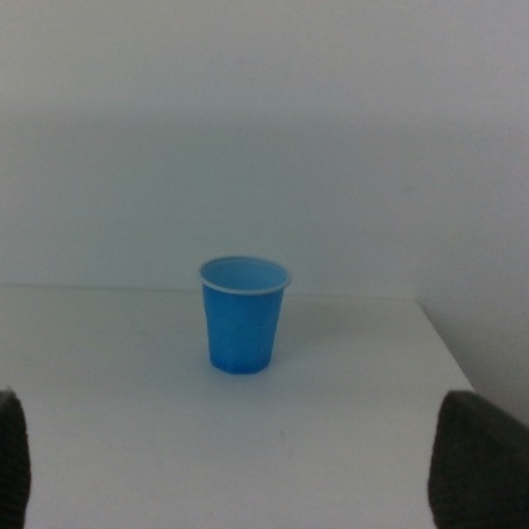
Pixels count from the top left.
### If I wanted my jaws lined up with the cup seen at <244, 281>, how far would I slide sideways?
Right: 3.2cm

### What is the depth gap between the gripper fingertips and the cup seen at <244, 281>, along the approach direction only?
Approximately 39.3cm

